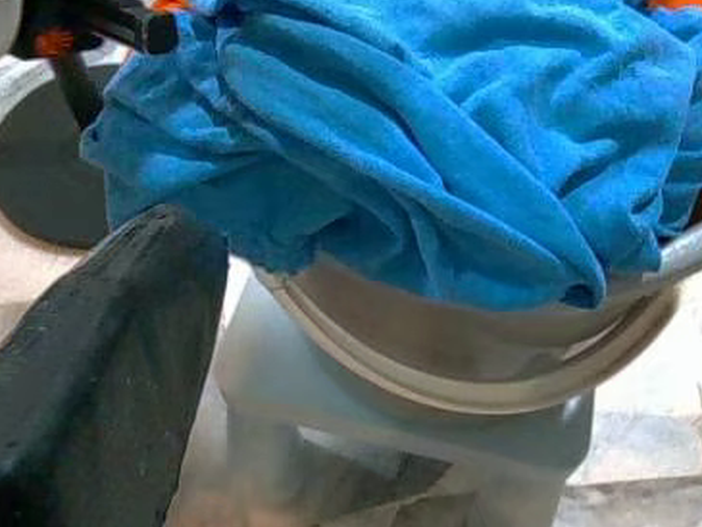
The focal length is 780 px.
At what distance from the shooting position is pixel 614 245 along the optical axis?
27.3cm

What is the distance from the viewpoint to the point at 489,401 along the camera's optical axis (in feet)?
1.31

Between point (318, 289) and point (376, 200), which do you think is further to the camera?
point (318, 289)

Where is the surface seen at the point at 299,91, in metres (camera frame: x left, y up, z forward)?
(0.018, 0.062, 0.283)

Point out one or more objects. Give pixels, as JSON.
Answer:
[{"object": "little white stool", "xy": [429, 443]}]

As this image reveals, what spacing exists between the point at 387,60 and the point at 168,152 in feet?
0.34

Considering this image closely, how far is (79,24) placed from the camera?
0.25m

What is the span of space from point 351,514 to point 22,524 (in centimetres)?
81.1

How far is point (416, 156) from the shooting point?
0.866ft

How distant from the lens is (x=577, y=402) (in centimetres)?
58.7

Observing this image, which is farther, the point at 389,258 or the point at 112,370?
the point at 389,258

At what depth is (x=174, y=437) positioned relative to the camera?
0.291ft

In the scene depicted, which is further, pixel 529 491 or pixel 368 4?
pixel 529 491

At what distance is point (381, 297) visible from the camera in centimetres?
33.8

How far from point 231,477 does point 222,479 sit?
11mm

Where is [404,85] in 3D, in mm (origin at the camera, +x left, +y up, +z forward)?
(-19, 62, 269)

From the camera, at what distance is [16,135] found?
3.441ft

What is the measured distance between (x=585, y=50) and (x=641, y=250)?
0.252ft
